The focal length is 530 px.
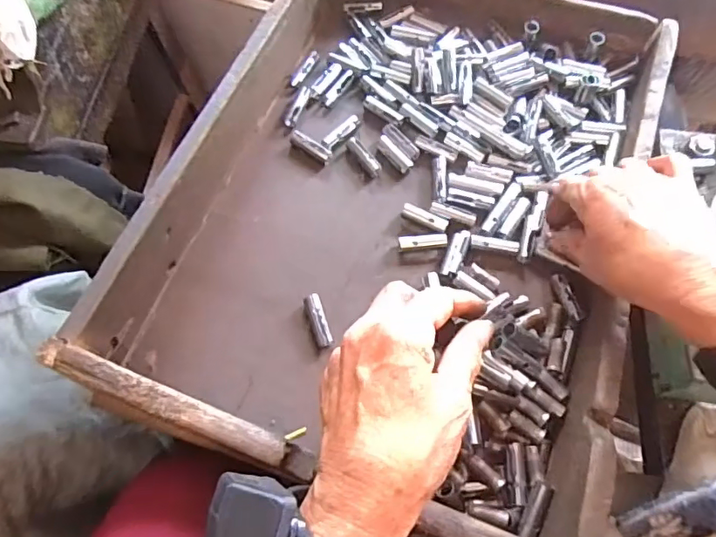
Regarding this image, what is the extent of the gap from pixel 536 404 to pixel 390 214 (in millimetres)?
181

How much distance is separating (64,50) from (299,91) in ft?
0.759

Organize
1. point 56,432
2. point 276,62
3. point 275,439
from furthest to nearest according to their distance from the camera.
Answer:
point 276,62 > point 56,432 > point 275,439

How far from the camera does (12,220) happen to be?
1.493 ft

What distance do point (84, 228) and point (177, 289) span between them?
0.495 ft

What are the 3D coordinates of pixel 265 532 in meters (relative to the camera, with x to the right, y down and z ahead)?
(-0.036, 0.103, 0.209)

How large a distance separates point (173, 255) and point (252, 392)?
114mm

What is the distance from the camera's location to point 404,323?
0.902 ft

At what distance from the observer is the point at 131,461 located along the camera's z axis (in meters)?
0.425

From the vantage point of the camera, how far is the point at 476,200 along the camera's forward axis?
1.387 feet

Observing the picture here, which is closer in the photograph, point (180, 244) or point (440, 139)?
point (180, 244)

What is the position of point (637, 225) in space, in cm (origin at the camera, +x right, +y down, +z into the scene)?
(15.7, -2.4, 29.4)

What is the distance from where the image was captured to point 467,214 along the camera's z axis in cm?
41.8

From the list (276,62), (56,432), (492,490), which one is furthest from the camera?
(276,62)

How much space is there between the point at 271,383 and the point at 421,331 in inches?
5.80

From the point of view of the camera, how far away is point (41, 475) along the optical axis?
0.374m

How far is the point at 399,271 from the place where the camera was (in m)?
0.406

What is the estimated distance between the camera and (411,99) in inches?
18.08

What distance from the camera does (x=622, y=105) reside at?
1.490ft

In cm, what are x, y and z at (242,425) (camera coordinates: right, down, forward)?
(-6.3, 8.6, 29.1)

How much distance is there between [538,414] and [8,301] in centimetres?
38.4

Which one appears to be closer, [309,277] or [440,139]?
[309,277]

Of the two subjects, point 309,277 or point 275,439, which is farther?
point 309,277
